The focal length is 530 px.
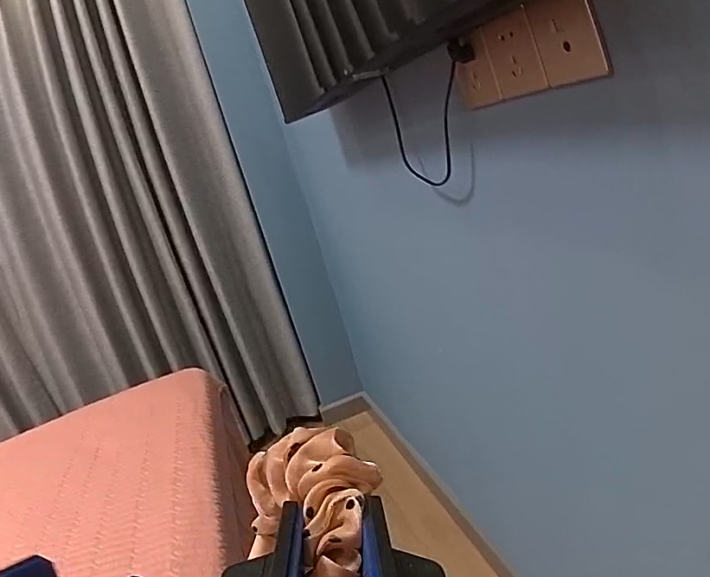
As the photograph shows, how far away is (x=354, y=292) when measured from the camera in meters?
1.545

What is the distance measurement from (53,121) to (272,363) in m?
1.147

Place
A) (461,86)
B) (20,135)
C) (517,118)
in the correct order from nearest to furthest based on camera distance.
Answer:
(517,118)
(461,86)
(20,135)

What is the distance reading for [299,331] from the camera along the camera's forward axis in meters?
1.846

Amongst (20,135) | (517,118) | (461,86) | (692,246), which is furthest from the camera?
(20,135)

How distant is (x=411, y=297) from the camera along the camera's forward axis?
107.5 cm

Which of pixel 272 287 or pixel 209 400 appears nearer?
pixel 209 400

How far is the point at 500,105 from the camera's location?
561 millimetres

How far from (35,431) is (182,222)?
794mm

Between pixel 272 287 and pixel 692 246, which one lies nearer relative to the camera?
pixel 692 246

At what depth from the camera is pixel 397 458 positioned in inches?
61.24

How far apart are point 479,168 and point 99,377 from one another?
1.517 meters

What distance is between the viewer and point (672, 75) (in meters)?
0.326

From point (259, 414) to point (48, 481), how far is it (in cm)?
98.7

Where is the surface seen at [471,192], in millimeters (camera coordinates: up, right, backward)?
(131, 154, -697)

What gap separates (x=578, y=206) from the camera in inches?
19.59

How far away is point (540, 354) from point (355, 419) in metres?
1.289

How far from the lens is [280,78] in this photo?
39.00 inches

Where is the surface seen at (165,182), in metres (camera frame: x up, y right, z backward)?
(0.357, -0.599, -1.634)

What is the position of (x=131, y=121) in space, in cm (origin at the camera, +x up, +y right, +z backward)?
(56.8, -70.7, -157.6)

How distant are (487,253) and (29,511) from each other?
3.010ft

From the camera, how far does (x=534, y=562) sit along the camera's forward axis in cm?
84.7
